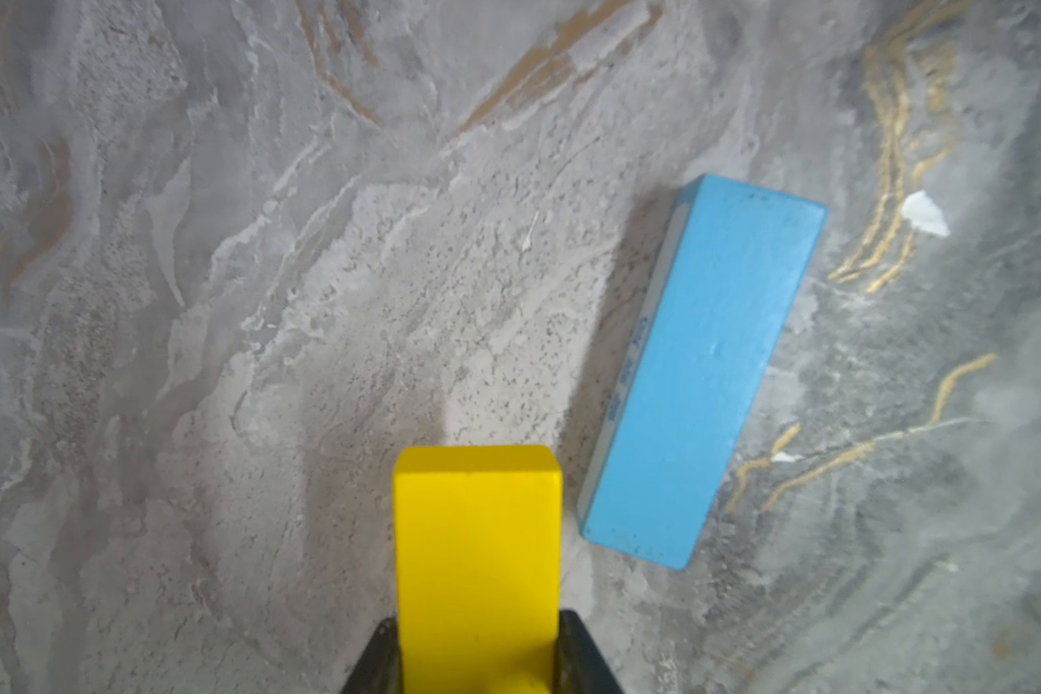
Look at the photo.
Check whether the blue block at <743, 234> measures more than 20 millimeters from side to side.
yes
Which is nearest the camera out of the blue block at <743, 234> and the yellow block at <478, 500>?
Pretty sure it's the yellow block.
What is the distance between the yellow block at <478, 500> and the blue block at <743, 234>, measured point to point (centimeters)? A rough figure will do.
Estimated: 8 centimeters.
